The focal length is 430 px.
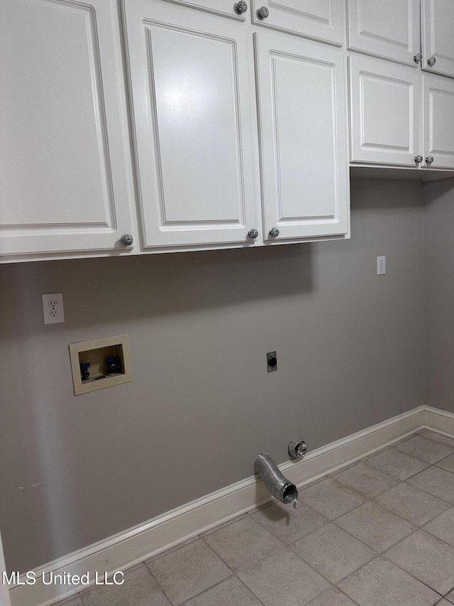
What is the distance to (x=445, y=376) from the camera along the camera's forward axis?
2.71 m

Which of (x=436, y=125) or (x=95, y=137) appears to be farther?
(x=436, y=125)

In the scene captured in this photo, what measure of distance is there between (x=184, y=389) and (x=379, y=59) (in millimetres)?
1683

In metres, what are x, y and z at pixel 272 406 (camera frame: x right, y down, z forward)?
(0.22, 0.52, 2.14)

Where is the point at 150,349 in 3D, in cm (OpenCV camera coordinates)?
(-32, 19, 177)

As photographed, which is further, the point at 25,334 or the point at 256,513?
the point at 256,513

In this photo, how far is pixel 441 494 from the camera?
2.10 metres

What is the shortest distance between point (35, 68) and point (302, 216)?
3.38 feet

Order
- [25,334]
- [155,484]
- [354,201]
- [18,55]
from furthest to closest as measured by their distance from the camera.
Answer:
1. [354,201]
2. [155,484]
3. [25,334]
4. [18,55]

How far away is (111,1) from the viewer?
1.26 m

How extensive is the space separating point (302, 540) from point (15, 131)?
6.12 feet

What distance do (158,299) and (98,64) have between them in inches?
33.8

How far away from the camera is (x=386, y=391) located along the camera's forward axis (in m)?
2.62

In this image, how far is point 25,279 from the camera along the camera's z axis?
149 centimetres

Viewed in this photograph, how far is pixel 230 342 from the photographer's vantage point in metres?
1.98

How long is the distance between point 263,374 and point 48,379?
989mm

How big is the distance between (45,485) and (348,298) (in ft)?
5.62

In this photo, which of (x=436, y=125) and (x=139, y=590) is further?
(x=436, y=125)

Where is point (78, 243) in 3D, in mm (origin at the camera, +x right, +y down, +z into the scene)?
(-443, -178, 1277)

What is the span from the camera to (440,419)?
2.74 metres

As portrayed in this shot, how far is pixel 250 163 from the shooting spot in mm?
1560

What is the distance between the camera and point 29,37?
45.6 inches

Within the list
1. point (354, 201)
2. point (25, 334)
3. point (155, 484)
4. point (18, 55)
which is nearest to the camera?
point (18, 55)
